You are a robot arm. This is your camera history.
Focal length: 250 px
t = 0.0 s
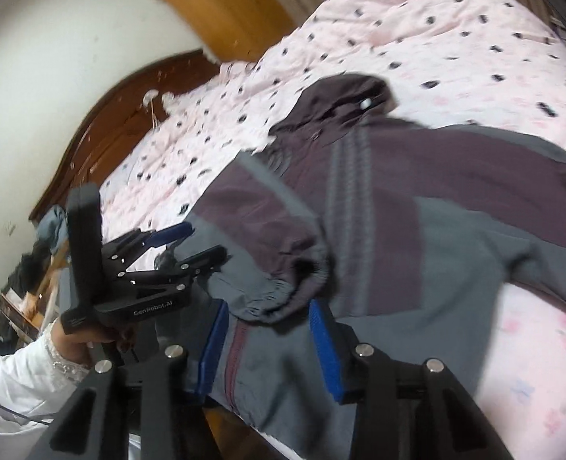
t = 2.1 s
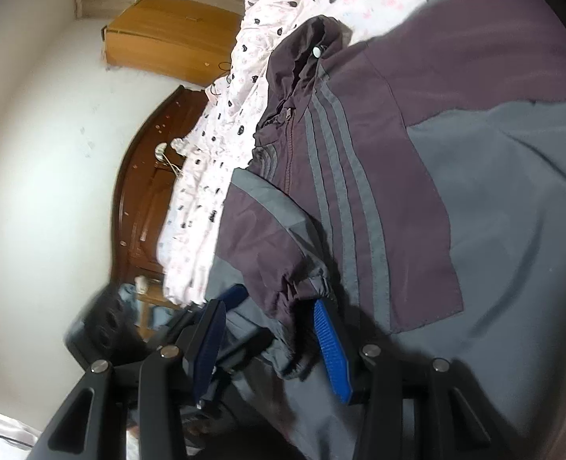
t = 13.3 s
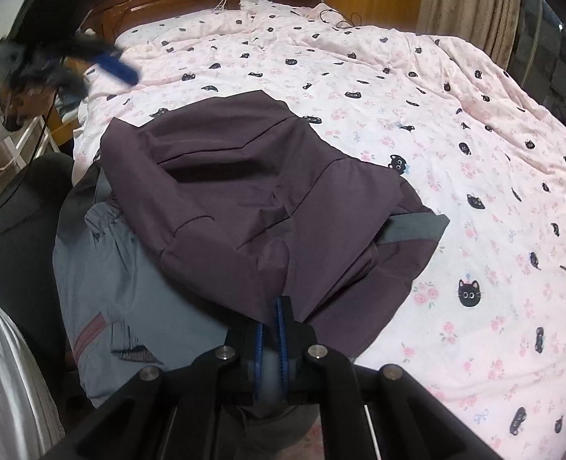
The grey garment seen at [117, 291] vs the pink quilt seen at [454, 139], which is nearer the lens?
Out of the grey garment seen at [117, 291] and the pink quilt seen at [454, 139], closest to the camera is the grey garment.
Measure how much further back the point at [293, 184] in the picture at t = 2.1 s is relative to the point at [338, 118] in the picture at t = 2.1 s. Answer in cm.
The range offset of the point at [293, 184] in the picture at t = 2.1 s beyond the point at [338, 118] in the picture at t = 2.1 s is 4.5cm.
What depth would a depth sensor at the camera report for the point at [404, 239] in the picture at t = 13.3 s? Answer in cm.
The camera sees the point at [404, 239] in the picture at t = 13.3 s at a depth of 17.9cm.
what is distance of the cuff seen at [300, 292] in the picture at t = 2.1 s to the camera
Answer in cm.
The camera is separated from the cuff seen at [300, 292] in the picture at t = 2.1 s by 13.4cm.
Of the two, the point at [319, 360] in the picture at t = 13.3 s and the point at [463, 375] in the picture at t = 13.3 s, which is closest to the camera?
The nearer to the camera, of the point at [319, 360] in the picture at t = 13.3 s and the point at [463, 375] in the picture at t = 13.3 s, is the point at [319, 360] in the picture at t = 13.3 s.
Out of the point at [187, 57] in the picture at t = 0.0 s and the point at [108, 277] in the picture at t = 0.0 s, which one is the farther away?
Of the two, the point at [187, 57] in the picture at t = 0.0 s and the point at [108, 277] in the picture at t = 0.0 s, the farther is the point at [187, 57] in the picture at t = 0.0 s.
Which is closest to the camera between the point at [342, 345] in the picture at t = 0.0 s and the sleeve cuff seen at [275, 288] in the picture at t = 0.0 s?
Looking at the point at [342, 345] in the picture at t = 0.0 s and the sleeve cuff seen at [275, 288] in the picture at t = 0.0 s, what sits nearer the lens is the point at [342, 345] in the picture at t = 0.0 s.
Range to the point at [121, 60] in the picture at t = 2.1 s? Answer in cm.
Looking through the camera, the point at [121, 60] in the picture at t = 2.1 s is about 137.0cm away.
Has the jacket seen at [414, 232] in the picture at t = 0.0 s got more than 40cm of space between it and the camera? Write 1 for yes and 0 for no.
0
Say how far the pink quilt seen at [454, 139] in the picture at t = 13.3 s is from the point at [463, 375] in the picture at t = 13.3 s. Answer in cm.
The distance from the pink quilt seen at [454, 139] in the picture at t = 13.3 s to the point at [463, 375] in the picture at t = 13.3 s is 39.4cm.
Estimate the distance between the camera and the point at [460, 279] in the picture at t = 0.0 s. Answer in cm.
The point at [460, 279] in the picture at t = 0.0 s appears at a camera distance of 12.3cm.
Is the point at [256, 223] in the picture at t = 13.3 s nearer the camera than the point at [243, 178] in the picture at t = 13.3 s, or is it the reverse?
Comparing the point at [256, 223] in the picture at t = 13.3 s and the point at [243, 178] in the picture at t = 13.3 s, the smaller distance from the camera belongs to the point at [256, 223] in the picture at t = 13.3 s.
